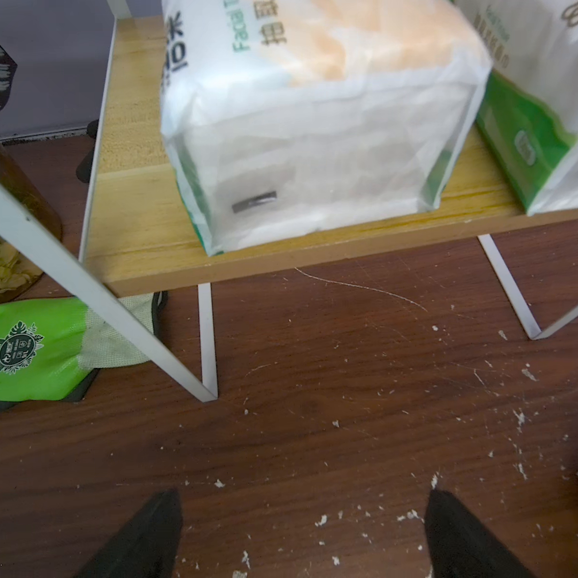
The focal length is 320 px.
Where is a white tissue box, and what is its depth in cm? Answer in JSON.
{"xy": [319, 99], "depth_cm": 8.4}
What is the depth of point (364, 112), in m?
0.09
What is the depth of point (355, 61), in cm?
8.0
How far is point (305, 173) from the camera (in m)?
0.10
